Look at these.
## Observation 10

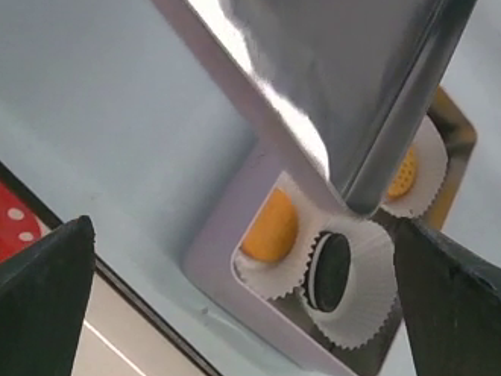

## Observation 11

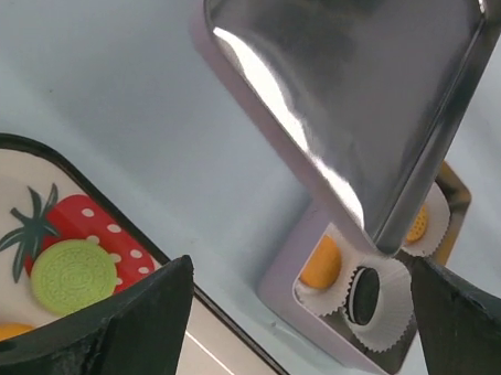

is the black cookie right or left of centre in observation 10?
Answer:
right
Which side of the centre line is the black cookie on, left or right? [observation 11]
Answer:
right
